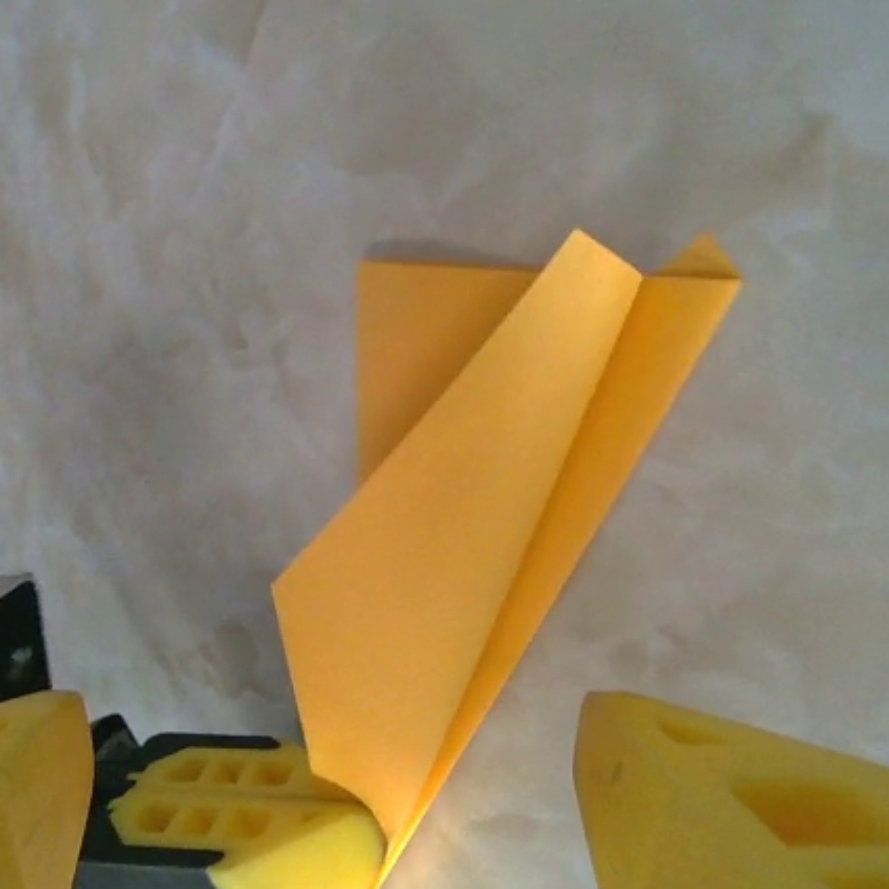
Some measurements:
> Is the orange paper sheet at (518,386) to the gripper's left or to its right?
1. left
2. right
2
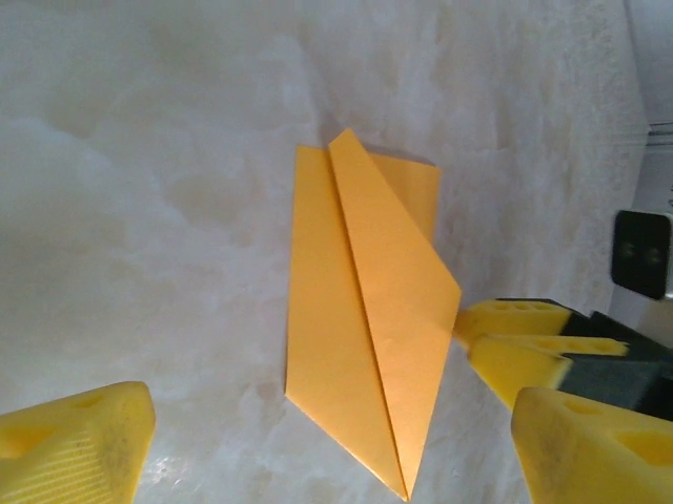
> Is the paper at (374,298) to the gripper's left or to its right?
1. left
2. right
2
